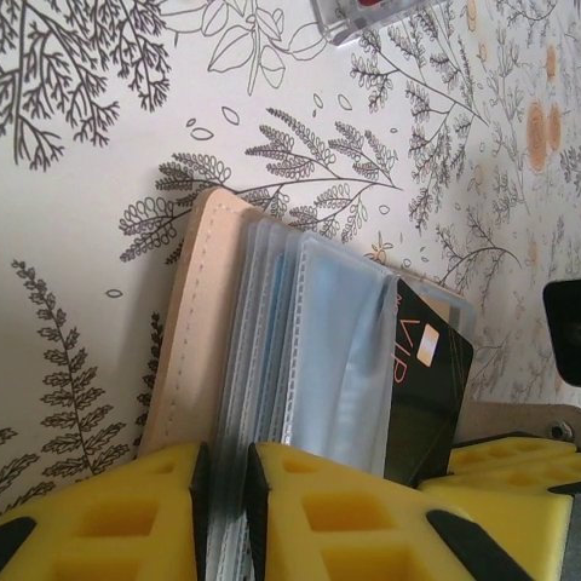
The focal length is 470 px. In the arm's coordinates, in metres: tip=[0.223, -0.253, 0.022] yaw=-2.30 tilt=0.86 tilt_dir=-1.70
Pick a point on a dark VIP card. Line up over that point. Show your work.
Dark VIP card: at (432, 356)
Where the gripper would land: (229, 463)
Gap right in the picture ≈ 0.076 m
Gap up in the picture ≈ 0.014 m
Picture right, in the arm's axes = (cos(yaw), sin(yaw)) = (cos(-2.30), sin(-2.30)) = (-0.666, -0.746)
Picture up, in the arm's axes = (-sin(yaw), cos(yaw)) = (0.746, -0.666)
Move = gap right × picture right + gap up × picture up = 0.076 × (-0.666, -0.746) + 0.014 × (0.746, -0.666) = (-0.040, -0.066) m
Target = tip + move = (0.223, -0.253) + (-0.040, -0.066) = (0.183, -0.319) m
Length of the move = √((-0.040)² + (-0.066)²) = 0.077 m
Lined up before the move (within 0.02 m)? 0.077 ≥ 0.02, so no
